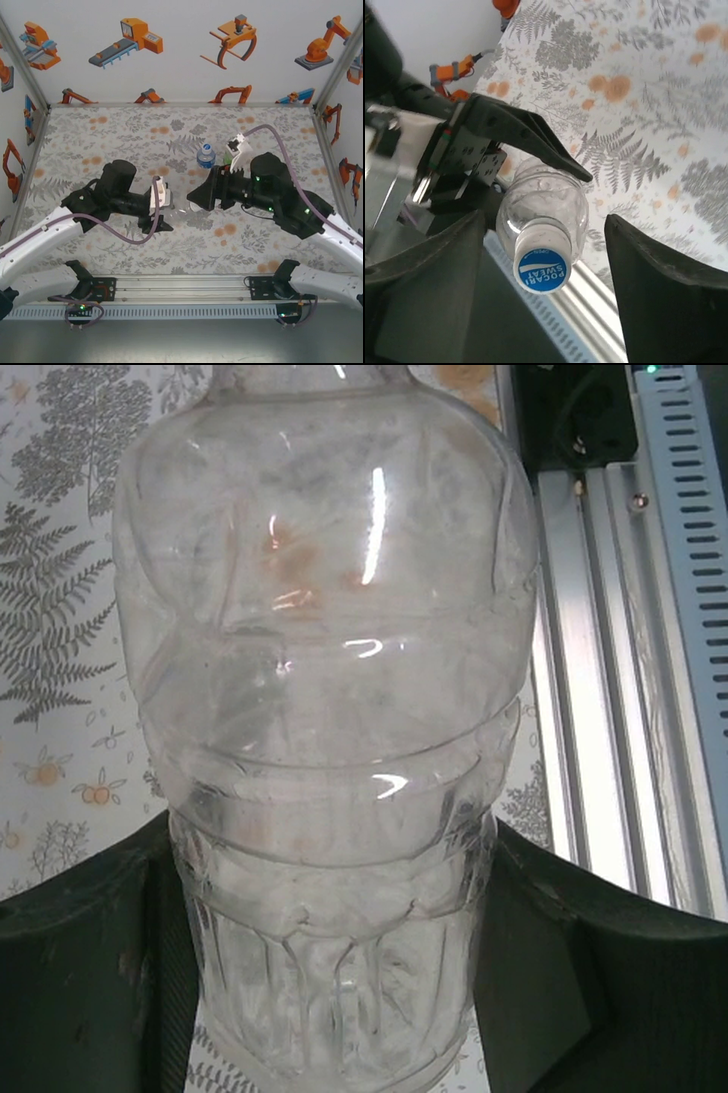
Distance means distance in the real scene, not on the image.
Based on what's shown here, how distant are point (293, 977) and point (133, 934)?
2.6cm

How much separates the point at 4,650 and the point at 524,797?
1.082 ft

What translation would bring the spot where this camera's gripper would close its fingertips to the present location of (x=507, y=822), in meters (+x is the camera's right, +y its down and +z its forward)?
(0.087, 0.033, 0.186)

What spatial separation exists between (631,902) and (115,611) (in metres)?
0.357

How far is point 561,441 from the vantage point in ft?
1.246

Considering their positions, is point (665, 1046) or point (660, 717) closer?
point (665, 1046)

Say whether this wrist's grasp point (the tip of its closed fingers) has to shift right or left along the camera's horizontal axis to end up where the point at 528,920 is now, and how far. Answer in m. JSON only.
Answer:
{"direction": "right", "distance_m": 0.032}

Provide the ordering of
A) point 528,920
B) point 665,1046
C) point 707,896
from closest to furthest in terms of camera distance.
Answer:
point 665,1046 → point 528,920 → point 707,896

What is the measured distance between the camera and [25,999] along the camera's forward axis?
0.060m

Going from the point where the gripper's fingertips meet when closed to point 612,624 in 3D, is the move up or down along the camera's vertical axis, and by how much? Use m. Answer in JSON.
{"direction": "up", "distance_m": 0.081}

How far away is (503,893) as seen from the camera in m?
0.102

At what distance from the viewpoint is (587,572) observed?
370 mm

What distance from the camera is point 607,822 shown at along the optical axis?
0.334 metres

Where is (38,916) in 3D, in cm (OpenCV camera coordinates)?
(-4.1, 2.4, 7.2)

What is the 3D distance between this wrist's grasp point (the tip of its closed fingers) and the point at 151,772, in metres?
0.227

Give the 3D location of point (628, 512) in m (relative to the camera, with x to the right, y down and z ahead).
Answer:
(0.165, -0.135, 0.379)

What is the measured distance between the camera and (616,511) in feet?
1.244

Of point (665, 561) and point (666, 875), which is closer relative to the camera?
point (666, 875)

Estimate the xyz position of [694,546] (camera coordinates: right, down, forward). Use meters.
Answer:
(0.201, -0.112, 0.373)

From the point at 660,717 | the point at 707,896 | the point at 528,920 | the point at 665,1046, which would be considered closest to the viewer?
the point at 665,1046

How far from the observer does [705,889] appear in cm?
32.6

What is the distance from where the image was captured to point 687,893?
32.5cm

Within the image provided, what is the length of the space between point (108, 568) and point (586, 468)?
313 millimetres

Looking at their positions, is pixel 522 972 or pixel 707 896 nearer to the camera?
pixel 522 972

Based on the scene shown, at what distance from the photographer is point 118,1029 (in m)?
0.085

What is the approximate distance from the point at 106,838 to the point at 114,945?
277 millimetres

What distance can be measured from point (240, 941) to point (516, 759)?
26.9 centimetres
